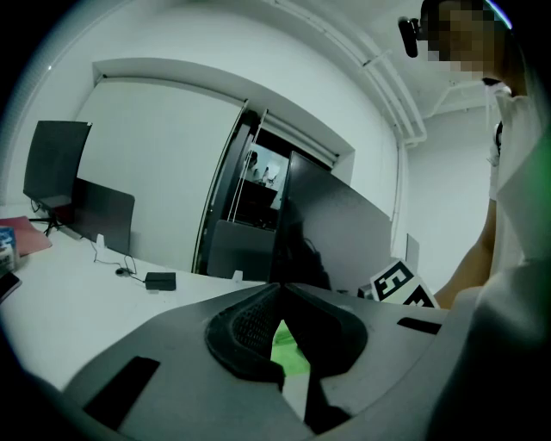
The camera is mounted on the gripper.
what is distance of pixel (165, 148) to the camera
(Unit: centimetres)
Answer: Approximately 50.8 centimetres.
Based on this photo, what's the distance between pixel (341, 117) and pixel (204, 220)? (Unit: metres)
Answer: Approximately 1.209 metres.
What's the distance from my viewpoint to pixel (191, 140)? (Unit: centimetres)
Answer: Approximately 56.4 centimetres.
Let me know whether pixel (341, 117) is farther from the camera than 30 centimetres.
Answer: Yes.
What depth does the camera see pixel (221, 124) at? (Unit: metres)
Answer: Approximately 0.619 metres.
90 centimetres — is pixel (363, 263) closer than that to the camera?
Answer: Yes.
